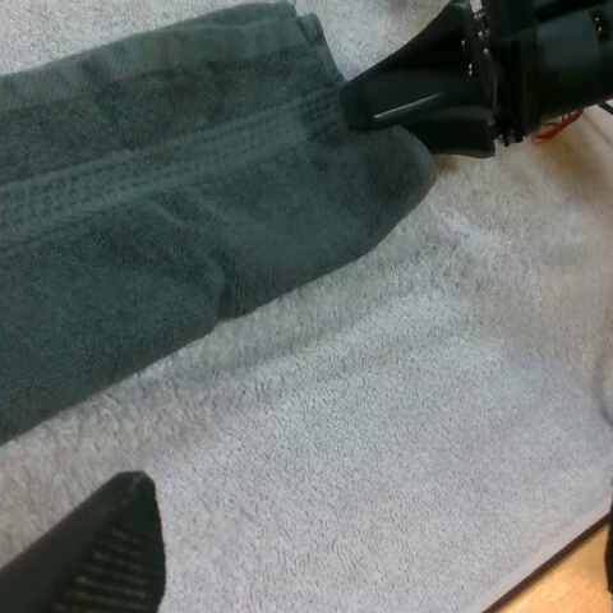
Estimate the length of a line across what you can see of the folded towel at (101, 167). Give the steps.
Physical size ~ 13.7 cm
Endpoints: (47, 63), (191, 340)
Apparent size = sqrt((191 - 47)**2 + (340 - 63)**2) = 312 px
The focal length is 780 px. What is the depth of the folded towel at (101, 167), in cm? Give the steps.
Distance = focal length * physical size / apparent size = 780 * 13.7 / 312 = 34.2 cm
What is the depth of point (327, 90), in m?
0.427
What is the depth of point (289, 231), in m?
0.383
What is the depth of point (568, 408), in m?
0.457
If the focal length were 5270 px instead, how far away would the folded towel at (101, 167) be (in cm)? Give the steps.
Distance = focal length * physical size / apparent size = 5270 * 13.7 / 312 = 231.4 cm
